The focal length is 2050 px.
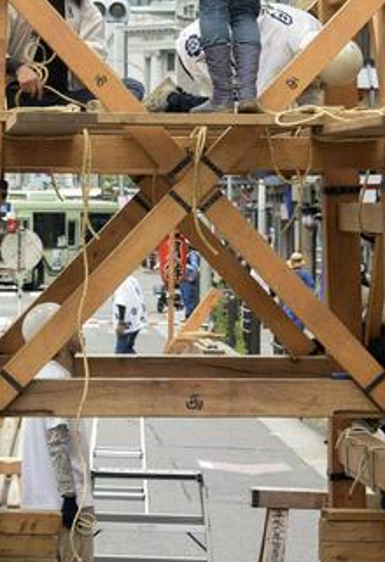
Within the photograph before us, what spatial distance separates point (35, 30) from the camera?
29.2ft

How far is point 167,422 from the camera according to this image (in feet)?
86.9

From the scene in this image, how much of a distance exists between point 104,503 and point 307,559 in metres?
3.48

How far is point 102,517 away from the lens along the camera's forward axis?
39.3ft

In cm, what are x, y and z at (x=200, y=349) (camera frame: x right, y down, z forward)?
(8, 72, 2152)

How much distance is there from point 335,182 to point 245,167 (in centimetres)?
140

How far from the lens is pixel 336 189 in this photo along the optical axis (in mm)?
10511

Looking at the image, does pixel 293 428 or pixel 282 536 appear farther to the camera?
pixel 293 428

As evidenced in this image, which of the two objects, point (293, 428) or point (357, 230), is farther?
point (293, 428)

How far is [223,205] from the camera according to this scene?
351 inches

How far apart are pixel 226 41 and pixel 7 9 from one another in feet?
3.14

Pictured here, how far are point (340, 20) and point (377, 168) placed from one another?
2.48ft

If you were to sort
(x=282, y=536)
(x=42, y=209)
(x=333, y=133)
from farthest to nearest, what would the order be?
1. (x=42, y=209)
2. (x=282, y=536)
3. (x=333, y=133)

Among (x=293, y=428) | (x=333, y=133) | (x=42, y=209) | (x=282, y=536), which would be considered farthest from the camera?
(x=42, y=209)

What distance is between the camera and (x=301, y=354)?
1081 cm

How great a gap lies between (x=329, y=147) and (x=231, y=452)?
13.3 metres

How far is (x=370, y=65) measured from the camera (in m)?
35.1

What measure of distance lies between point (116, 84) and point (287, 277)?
1.13 meters

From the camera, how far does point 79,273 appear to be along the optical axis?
1009 centimetres

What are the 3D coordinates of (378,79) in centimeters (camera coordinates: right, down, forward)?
(82, -89, 902)

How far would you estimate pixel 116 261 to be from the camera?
8889 mm

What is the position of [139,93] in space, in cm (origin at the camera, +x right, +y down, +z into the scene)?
(-28, -97, 1062)
